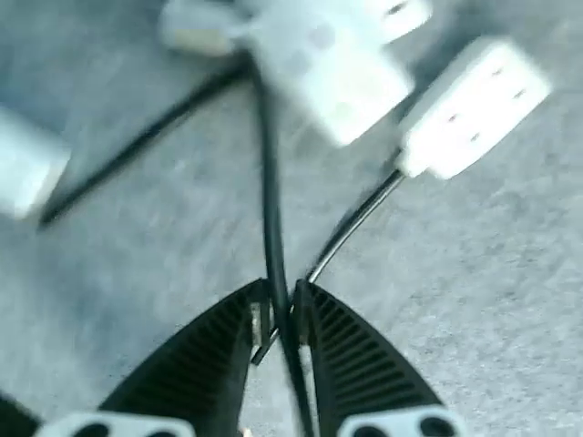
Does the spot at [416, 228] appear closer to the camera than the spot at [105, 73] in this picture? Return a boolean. false
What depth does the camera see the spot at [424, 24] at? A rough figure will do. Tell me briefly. That's 161 millimetres.
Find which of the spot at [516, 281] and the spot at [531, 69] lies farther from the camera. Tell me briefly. The spot at [516, 281] is farther.
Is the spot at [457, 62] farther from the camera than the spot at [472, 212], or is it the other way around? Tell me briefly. I think the spot at [472, 212].
